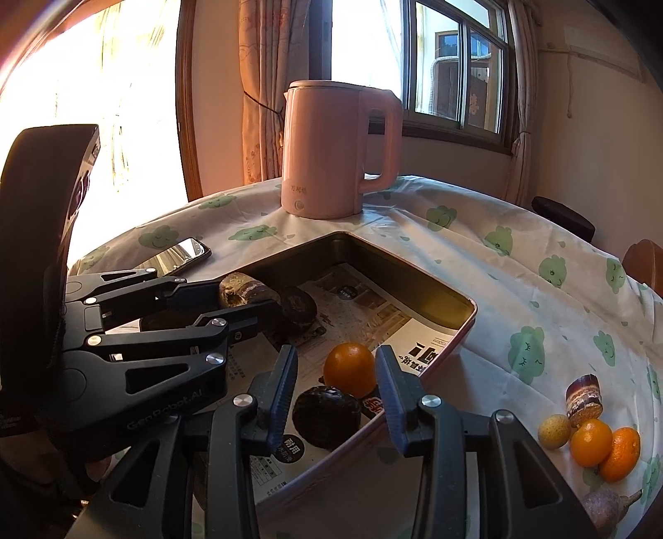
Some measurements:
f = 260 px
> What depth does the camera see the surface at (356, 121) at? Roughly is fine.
About 0.31 m.
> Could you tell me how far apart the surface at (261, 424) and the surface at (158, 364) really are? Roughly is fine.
About 0.04 m.
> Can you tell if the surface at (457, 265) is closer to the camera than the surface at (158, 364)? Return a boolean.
False
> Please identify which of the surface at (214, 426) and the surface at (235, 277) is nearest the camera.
The surface at (214, 426).
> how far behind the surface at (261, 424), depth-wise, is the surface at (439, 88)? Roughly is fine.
About 1.09 m.
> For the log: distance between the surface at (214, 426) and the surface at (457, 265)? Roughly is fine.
About 0.29 m.
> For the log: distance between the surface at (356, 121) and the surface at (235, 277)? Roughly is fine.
About 0.29 m.
